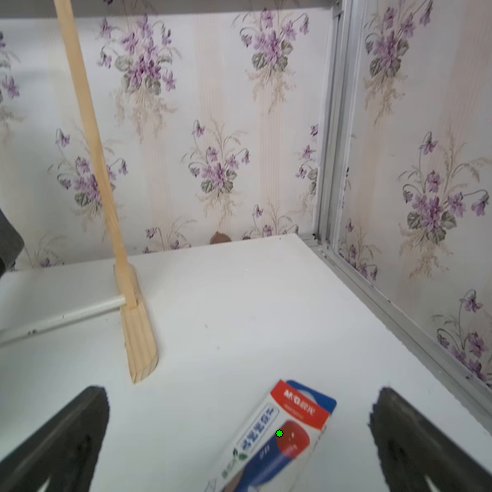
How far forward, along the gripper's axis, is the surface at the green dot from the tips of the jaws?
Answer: Around 0.065 m.
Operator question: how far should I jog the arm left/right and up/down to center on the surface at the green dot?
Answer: 0.034 m to the right and 0.125 m down.
